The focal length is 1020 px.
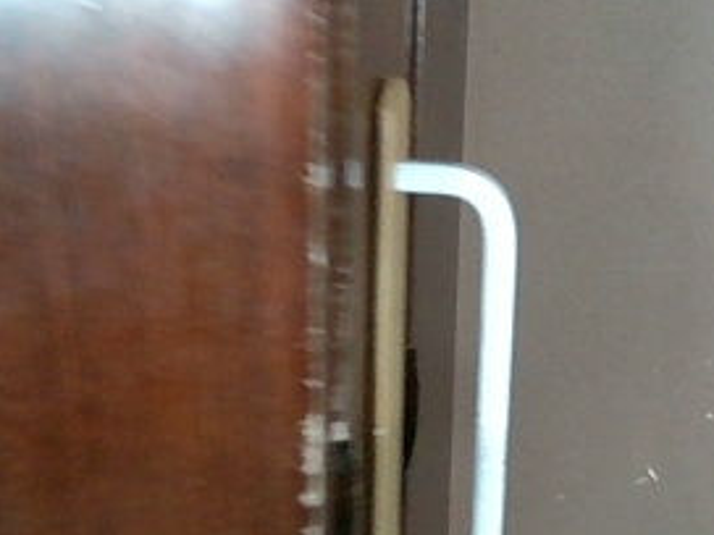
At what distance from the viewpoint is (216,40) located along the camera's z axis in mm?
206

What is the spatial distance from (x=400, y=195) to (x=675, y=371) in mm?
200

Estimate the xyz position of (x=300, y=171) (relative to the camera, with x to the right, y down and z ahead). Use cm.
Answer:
(-1.1, -1.9, 20.7)

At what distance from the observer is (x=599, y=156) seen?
399 mm

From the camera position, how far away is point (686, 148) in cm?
39.0

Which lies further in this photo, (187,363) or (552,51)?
(552,51)

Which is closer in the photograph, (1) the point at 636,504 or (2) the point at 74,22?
(2) the point at 74,22

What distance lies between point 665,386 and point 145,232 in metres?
0.263

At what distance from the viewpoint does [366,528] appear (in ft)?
0.840

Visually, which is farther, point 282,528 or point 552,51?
point 552,51

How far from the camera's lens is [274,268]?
21.3 cm

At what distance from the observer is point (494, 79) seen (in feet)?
1.324

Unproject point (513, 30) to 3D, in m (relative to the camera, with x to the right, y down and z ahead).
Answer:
(0.062, -0.094, 0.398)

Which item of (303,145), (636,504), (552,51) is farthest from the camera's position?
(636,504)

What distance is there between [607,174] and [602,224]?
0.020m

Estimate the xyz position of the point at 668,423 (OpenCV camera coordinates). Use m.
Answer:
(0.130, 0.066, 0.412)

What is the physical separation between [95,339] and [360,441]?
6.6 centimetres

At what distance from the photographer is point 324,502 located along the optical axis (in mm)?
224

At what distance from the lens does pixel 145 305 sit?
0.725 feet

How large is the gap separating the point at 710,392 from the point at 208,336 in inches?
10.20

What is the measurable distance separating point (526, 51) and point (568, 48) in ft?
0.055

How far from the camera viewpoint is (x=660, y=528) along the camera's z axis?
421 millimetres

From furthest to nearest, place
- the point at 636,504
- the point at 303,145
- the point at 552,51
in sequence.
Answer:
the point at 636,504 > the point at 552,51 > the point at 303,145
